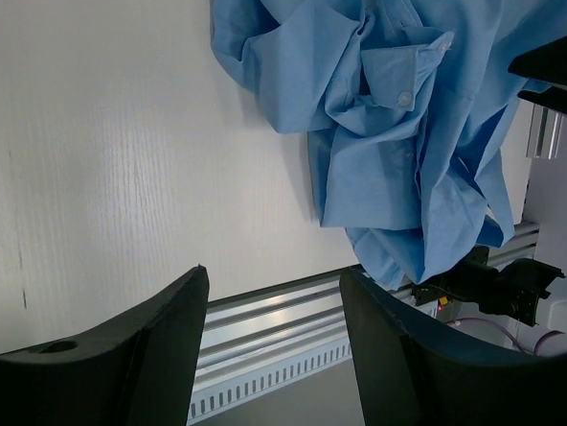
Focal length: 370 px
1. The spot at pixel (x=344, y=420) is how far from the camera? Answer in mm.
548 mm
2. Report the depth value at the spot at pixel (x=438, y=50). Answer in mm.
306 mm
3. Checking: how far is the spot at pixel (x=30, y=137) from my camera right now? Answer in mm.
275 mm
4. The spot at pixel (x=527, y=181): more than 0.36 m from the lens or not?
Yes
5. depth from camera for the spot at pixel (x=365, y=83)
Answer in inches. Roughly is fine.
14 in
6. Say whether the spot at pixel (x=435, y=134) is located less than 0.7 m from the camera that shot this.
Yes
